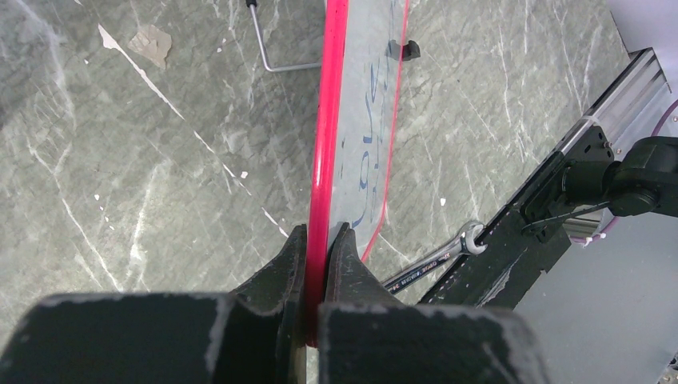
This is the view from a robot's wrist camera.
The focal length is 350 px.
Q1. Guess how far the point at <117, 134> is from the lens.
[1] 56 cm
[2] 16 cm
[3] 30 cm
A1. 3

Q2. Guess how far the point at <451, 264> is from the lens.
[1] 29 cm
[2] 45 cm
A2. 2

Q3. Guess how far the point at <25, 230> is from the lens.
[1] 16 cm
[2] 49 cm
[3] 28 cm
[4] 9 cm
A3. 3

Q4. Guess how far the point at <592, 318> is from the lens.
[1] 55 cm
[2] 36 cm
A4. 1

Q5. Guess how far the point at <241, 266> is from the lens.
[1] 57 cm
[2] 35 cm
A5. 2

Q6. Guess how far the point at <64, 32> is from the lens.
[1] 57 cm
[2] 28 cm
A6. 2

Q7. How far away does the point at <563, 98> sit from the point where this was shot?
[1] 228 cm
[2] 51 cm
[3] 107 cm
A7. 2

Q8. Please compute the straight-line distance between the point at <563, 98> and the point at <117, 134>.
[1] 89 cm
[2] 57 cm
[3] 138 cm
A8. 2

